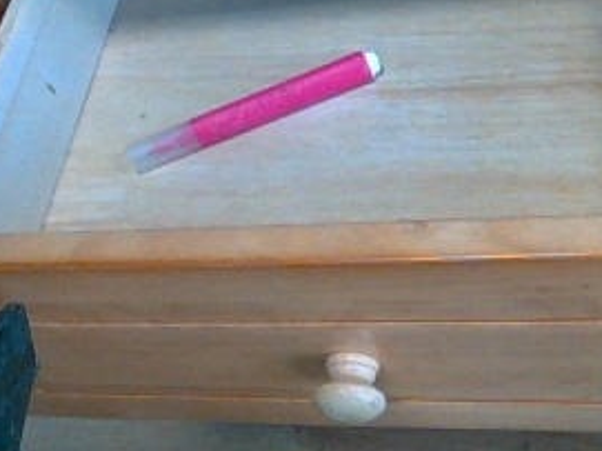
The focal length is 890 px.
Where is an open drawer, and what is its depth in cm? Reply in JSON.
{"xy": [349, 263], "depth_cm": 25.8}
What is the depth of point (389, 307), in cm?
27.7
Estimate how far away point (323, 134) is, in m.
0.427
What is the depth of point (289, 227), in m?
0.269
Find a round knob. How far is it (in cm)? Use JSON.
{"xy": [349, 387], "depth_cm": 29.6}
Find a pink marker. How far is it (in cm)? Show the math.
Pixel: (256, 112)
Endpoints: (132, 162), (379, 61)
Apparent span = √((379 - 132)² + (162 - 61)²) = 267 px
Real span ≈ 13.2 cm
Distance = focal length · real span / apparent span = 890 · 13.2 / 267 = 44.0 cm
